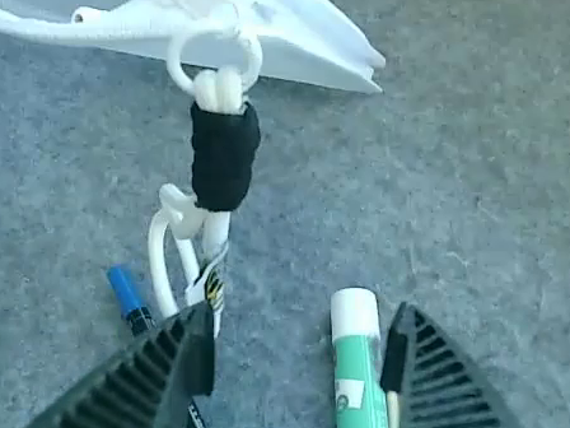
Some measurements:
[request] Of the surface at (158, 401) and the surface at (172, 92), which lies nearer to the camera?
[reply] The surface at (158, 401).
[request] How far is the surface at (308, 177) from where the picture was taken?
[reply] 30.9 centimeters.
[request] Along the viewing direction, how far away is the surface at (281, 180)?
[reply] 30.7 centimeters.
